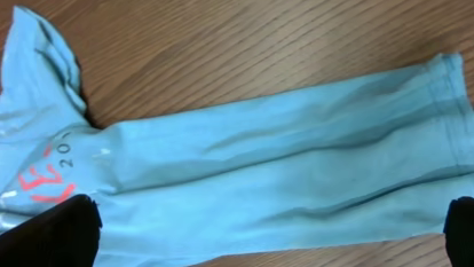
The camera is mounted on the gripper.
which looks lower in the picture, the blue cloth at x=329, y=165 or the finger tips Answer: the finger tips
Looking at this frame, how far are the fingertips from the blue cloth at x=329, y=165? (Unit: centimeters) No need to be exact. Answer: about 31 cm
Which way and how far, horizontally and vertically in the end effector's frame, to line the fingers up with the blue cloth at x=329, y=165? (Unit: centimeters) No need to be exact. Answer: 6 cm right / 17 cm down
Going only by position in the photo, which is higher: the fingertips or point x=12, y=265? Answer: the fingertips
